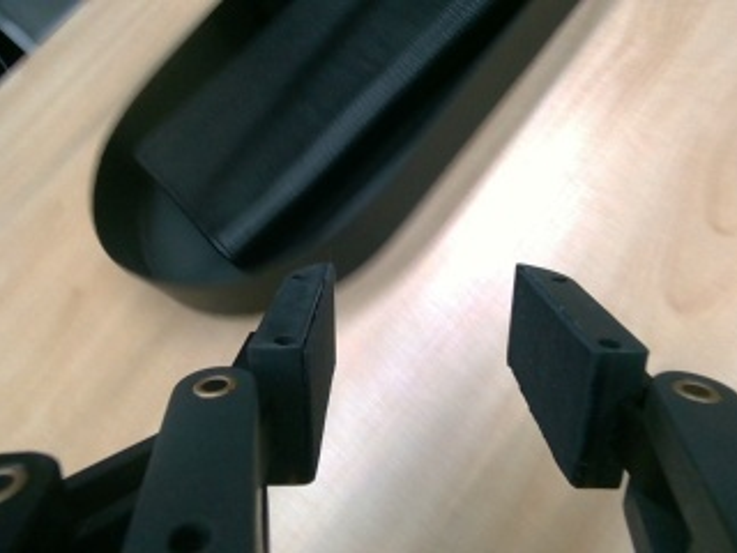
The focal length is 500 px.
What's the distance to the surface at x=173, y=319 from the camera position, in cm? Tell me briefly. The surface at x=173, y=319 sits 21.3 centimeters from the camera.
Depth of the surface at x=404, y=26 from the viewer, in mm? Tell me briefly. The distance between the lens and the surface at x=404, y=26 is 215 millimeters.
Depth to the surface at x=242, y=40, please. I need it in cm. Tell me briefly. The surface at x=242, y=40 is at a depth of 26.9 centimeters.
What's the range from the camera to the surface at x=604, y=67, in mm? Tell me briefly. Looking through the camera, the surface at x=604, y=67 is about 196 millimeters away.
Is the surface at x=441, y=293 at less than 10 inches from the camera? Yes
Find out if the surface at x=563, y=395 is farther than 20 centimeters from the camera No
